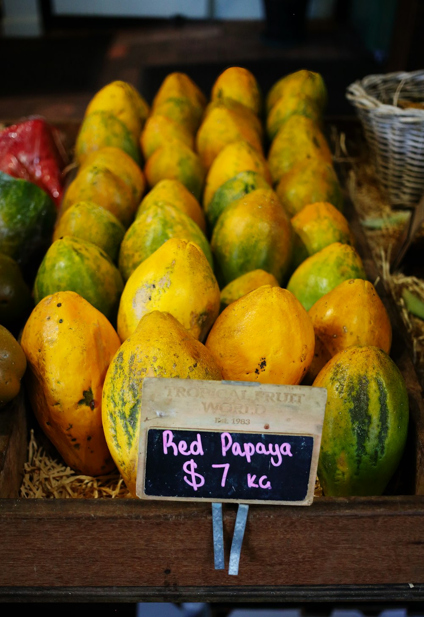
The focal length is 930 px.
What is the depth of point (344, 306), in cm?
108.5
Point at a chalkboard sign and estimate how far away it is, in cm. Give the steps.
Pixel: (229, 441)
Edge pixels: (140, 439), (318, 443)
Apparent span = √((318 − 140)² + (443 − 439)²) = 178 px
Physical span ≈ 17.0 cm
Distance = focal length × physical span ÷ apparent span = 930 × 17.0 ÷ 178 = 88.8 cm
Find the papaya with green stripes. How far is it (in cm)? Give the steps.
Pixel: (69, 377)
Edge pixels: (60, 292), (84, 474)
Apparent span = √((84 − 60)² + (474 − 292)²) = 184 px
Physical span ≈ 20.5 cm
Distance = focal length × physical span ÷ apparent span = 930 × 20.5 ÷ 184 = 103.6 cm
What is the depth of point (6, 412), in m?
1.053
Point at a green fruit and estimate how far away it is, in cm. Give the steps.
Pixel: (361, 422)
Edge pixels: (356, 495), (367, 347)
Apparent span = √((367 − 356)² + (495 − 347)²) = 148 px
Physical span ≈ 15.7 cm
Distance = focal length × physical span ÷ apparent span = 930 × 15.7 ÷ 148 = 98.7 cm
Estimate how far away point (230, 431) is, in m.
0.878
